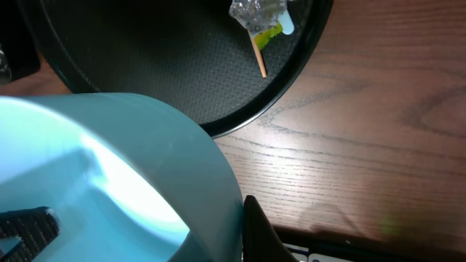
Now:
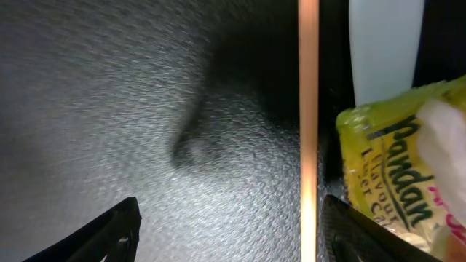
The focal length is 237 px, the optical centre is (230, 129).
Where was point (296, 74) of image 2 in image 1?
out of view
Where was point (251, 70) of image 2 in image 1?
out of view
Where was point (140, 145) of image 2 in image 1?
out of view
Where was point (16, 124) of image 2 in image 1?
out of view
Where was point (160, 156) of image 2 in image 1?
out of view
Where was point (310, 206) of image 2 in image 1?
out of view
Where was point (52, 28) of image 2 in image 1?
out of view
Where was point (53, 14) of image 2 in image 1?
out of view
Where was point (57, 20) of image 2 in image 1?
out of view
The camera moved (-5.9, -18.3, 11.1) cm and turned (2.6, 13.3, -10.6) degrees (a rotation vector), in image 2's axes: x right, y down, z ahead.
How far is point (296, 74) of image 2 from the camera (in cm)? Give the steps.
Match in image 1: out of view, so can't triangulate
Depth ≈ 9.4 cm
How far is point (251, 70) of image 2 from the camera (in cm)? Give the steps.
Match in image 1: out of view, so can't triangulate
Depth ≈ 9.6 cm
